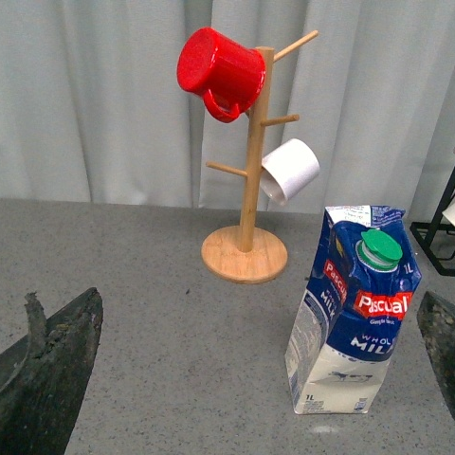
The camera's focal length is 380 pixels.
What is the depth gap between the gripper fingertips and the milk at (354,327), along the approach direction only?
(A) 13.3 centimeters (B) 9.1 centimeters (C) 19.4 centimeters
A

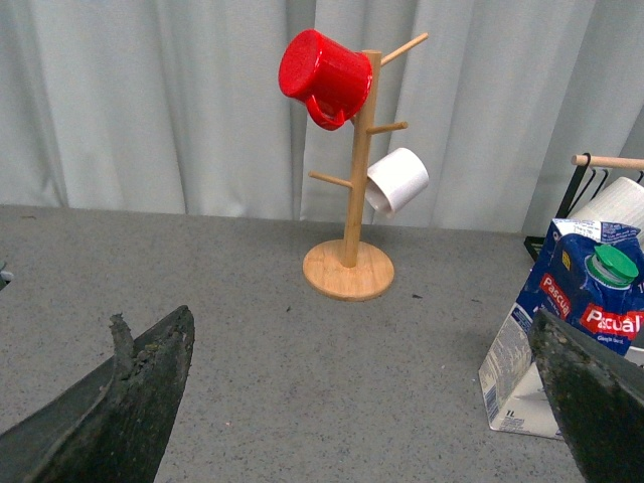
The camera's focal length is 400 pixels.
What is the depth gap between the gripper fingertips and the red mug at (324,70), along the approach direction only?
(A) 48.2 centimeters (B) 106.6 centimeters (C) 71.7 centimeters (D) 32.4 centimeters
D

